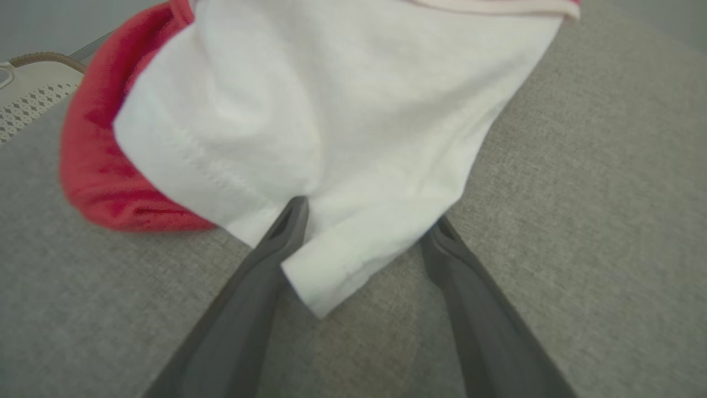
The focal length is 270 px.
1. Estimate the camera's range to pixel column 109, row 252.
83 millimetres
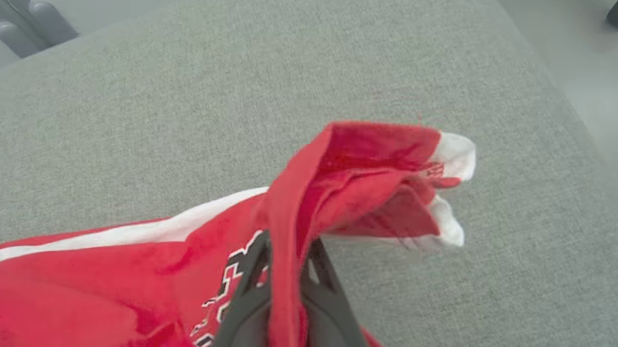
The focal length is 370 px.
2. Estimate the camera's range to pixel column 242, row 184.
242 millimetres
